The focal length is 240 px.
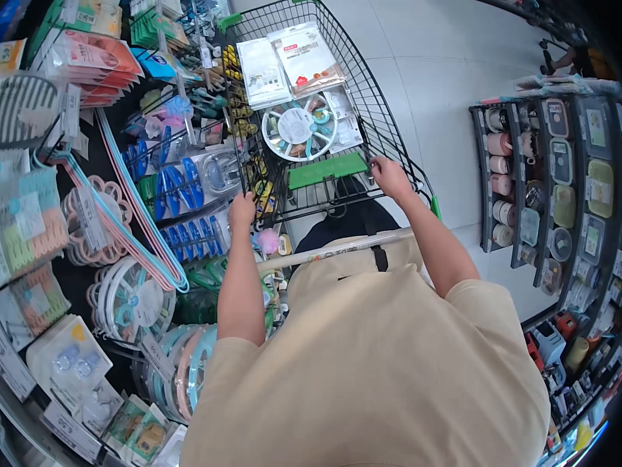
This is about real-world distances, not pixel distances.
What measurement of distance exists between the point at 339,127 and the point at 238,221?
57.3cm

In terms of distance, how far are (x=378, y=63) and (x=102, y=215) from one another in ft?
5.228

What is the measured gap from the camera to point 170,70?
0.532m

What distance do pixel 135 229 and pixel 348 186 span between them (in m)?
1.102

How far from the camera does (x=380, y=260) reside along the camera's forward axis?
464 mm

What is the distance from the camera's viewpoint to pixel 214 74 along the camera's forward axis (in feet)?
2.951

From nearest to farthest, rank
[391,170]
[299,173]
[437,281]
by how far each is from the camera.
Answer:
[437,281] < [391,170] < [299,173]

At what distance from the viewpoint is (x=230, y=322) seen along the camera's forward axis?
37.8 cm

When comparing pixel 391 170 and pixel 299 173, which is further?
pixel 299 173

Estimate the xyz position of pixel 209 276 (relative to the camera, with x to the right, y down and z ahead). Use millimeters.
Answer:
(-363, 154, 795)

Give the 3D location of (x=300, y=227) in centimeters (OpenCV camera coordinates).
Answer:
(-6.8, -3.9, 151.9)

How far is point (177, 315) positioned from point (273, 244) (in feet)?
1.926

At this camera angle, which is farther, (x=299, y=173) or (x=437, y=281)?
(x=299, y=173)

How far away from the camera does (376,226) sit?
60.9 cm

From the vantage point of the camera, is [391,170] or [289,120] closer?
[391,170]

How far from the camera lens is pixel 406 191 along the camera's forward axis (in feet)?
1.680

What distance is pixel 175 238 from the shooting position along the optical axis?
2.425ft

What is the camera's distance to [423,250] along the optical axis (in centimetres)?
42.1

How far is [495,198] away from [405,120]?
0.834 meters

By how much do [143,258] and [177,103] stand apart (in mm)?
576

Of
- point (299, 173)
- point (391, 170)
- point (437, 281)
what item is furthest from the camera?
point (299, 173)

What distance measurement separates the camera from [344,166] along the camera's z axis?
2.553 ft

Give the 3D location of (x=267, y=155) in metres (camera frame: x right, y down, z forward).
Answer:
(-0.191, -0.351, 1.013)
